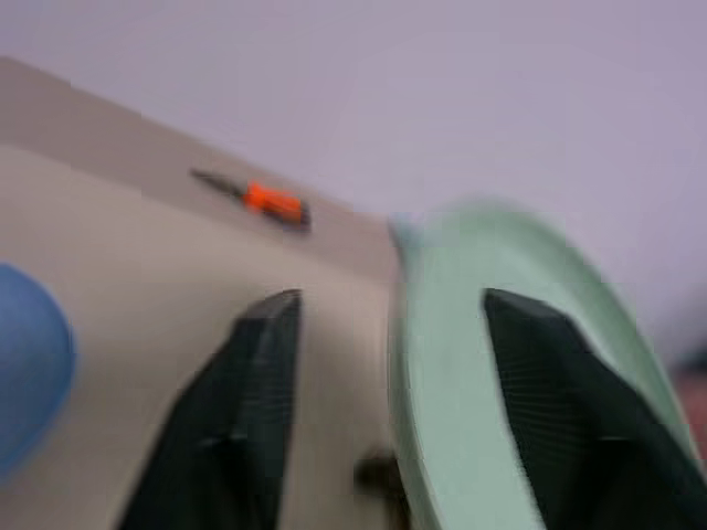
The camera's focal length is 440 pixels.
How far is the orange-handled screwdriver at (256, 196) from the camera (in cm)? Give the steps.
True size ≈ 15.5 cm
Endpoints: (196, 169), (310, 220)
Size in pixels = sqrt((310 - 196)^2 + (220 - 169)^2) = 125 px
Distance = focal length * true size / size in pixels = 440 * 15.5 / 125 = 54.6 cm
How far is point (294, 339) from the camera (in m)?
0.095
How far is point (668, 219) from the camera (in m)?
0.821
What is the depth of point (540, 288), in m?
0.231
